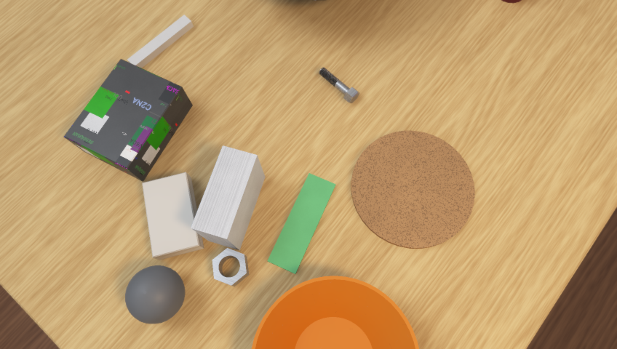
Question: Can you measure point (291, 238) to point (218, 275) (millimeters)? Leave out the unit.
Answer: 64

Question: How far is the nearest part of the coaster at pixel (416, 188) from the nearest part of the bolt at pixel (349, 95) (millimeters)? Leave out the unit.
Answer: 42

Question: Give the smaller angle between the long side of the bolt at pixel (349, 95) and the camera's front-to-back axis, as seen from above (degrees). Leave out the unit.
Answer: 42

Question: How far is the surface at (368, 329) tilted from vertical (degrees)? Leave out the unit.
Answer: 39

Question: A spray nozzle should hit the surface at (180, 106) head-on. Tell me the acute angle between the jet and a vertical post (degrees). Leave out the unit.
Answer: 90

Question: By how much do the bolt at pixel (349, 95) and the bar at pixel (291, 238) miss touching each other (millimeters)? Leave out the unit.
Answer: 75

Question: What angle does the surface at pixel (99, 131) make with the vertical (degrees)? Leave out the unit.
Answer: 90

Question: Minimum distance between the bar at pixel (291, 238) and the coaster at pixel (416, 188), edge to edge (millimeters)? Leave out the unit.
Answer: 13

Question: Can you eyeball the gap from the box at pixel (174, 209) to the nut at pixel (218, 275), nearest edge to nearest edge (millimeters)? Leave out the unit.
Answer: 15

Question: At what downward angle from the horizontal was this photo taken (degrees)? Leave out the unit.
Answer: 71

